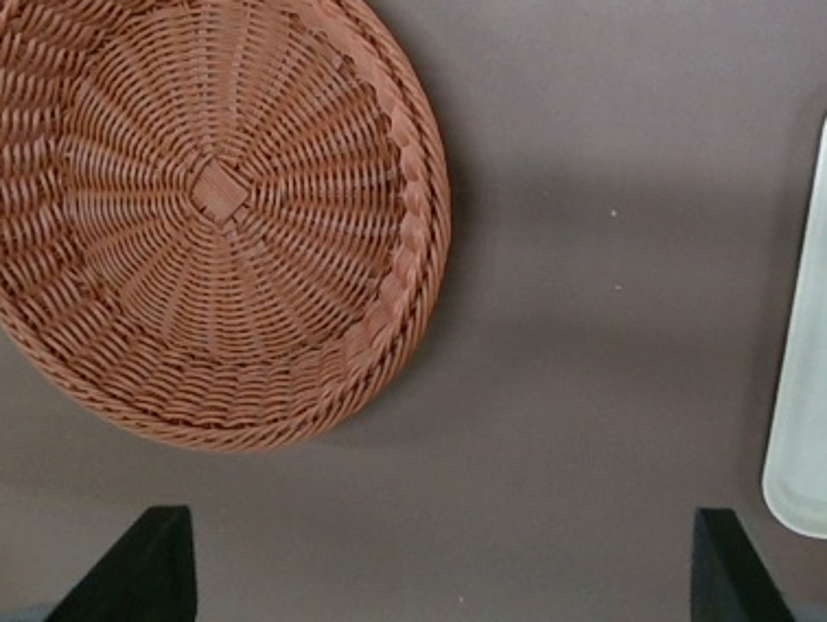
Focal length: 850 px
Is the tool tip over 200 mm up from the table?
Yes.
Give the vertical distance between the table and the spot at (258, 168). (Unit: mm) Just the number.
17
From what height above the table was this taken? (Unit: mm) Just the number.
470
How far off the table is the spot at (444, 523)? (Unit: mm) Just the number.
0
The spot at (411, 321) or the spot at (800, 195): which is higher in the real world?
spot at (411, 321)
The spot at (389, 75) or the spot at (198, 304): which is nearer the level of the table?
spot at (198, 304)
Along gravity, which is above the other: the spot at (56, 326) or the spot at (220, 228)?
spot at (56, 326)
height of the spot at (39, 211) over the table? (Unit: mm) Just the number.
23
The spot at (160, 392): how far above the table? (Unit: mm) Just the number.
40
